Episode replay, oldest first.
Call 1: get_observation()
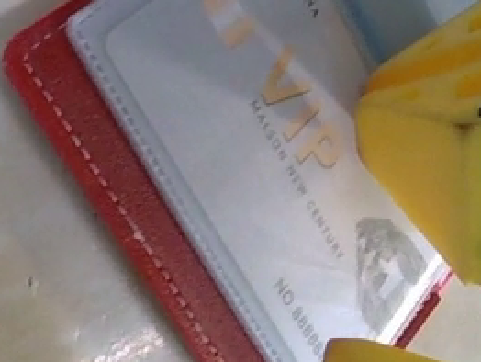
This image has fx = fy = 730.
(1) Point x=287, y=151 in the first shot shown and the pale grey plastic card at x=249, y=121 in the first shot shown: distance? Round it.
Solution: Measured in 3D, the distance from point x=287, y=151 in the first shot shown to the pale grey plastic card at x=249, y=121 in the first shot shown is 0.01m.
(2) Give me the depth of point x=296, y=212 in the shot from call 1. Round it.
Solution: The depth of point x=296, y=212 in the shot from call 1 is 0.15m.
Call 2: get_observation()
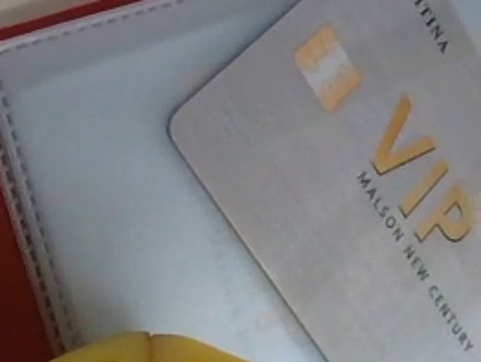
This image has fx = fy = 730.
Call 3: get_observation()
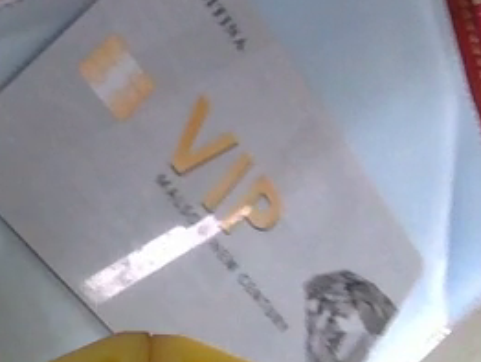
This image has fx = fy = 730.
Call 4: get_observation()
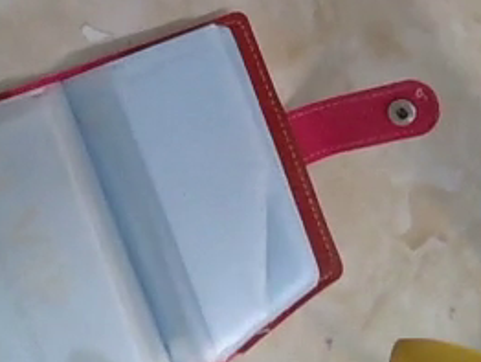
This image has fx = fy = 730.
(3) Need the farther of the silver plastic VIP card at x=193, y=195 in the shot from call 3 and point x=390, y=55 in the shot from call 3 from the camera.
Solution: Measured from the camera, the farther of the silver plastic VIP card at x=193, y=195 in the shot from call 3 and point x=390, y=55 in the shot from call 3 is point x=390, y=55 in the shot from call 3.
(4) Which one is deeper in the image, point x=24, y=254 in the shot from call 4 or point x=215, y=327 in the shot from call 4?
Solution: Of the pair point x=215, y=327 in the shot from call 4 and point x=24, y=254 in the shot from call 4, the one farther out is point x=215, y=327 in the shot from call 4.
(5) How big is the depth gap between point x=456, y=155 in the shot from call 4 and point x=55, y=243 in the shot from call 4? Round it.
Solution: The depth offset of point x=456, y=155 in the shot from call 4 relative to point x=55, y=243 in the shot from call 4 is 0.16m.
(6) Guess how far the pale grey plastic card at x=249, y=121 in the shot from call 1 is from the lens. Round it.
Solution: The estimated depth of the pale grey plastic card at x=249, y=121 in the shot from call 1 from the camera is 0.14m.
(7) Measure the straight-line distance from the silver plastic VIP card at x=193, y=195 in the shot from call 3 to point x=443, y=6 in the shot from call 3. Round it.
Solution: As the crow flies, the silver plastic VIP card at x=193, y=195 in the shot from call 3 to point x=443, y=6 in the shot from call 3 is 0.08m.
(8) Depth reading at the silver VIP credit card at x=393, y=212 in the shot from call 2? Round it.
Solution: From the lens, the silver VIP credit card at x=393, y=212 in the shot from call 2 is about 0.12m away.
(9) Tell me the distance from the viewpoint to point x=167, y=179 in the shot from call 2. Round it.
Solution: The photo places point x=167, y=179 in the shot from call 2 at a depth of 0.10m.
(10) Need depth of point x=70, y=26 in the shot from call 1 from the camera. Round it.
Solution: The distance from the camera to point x=70, y=26 in the shot from call 1 is 0.12m.
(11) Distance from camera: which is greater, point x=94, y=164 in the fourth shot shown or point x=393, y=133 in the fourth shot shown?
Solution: Of the two, point x=94, y=164 in the fourth shot shown and point x=393, y=133 in the fourth shot shown, the farther is point x=393, y=133 in the fourth shot shown.
